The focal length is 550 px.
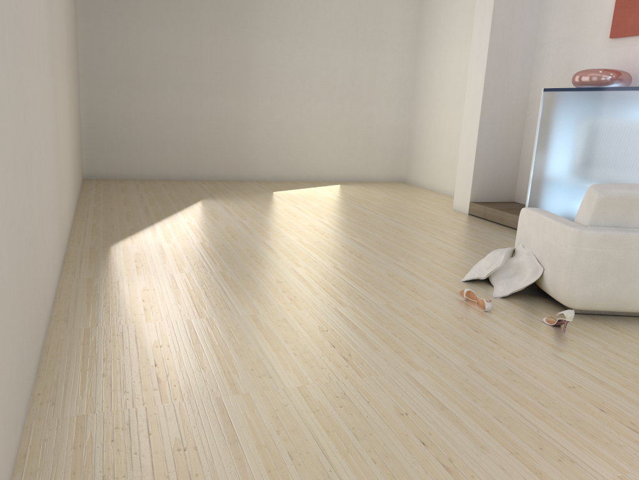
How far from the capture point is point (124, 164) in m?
8.35

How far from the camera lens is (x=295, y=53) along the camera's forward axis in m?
8.88

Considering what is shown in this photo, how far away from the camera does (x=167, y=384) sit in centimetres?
242

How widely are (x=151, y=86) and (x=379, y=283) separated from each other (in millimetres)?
5748

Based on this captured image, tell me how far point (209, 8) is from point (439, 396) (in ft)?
24.5

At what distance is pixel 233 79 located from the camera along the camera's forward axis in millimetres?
8630

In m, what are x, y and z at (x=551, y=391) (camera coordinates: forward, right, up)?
(2.56, 1.07, -0.70)

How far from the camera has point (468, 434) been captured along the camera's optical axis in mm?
2168

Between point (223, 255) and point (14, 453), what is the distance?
2.74m

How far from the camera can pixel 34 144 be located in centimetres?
259

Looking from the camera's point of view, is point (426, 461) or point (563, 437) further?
point (563, 437)

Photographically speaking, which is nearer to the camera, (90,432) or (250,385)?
(90,432)

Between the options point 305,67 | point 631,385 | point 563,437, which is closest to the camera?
point 563,437

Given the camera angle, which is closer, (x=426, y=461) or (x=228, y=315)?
(x=426, y=461)

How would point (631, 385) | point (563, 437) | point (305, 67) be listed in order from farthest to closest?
point (305, 67) > point (631, 385) > point (563, 437)

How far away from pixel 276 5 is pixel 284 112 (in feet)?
5.35

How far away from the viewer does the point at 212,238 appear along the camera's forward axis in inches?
200

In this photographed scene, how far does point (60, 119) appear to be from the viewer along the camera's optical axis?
4.19m

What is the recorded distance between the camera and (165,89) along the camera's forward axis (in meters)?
8.31

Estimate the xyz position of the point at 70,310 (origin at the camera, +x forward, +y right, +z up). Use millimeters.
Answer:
(3173, -1430, -406)

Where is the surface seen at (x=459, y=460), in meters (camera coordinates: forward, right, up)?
(2.00, 0.51, -0.80)

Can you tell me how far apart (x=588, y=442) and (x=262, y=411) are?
4.23 ft

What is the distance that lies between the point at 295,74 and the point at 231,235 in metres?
4.57
